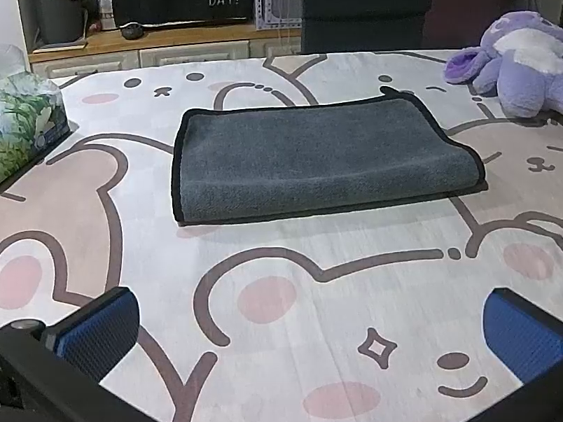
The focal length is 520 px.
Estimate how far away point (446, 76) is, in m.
0.71
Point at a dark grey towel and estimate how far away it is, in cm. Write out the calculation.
Location: (251, 163)
Endpoints: (172, 170), (449, 139)
Apparent size = √((449 - 172)² + (170 - 139)²) = 279 px
True size ≈ 29.4 cm
Depth = focal length · true size / apparent size = 520 · 29.4 / 279 = 54.8 cm
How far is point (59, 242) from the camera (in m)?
0.42
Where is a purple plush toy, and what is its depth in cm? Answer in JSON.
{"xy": [528, 59], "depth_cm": 63.0}
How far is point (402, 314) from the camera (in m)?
0.38
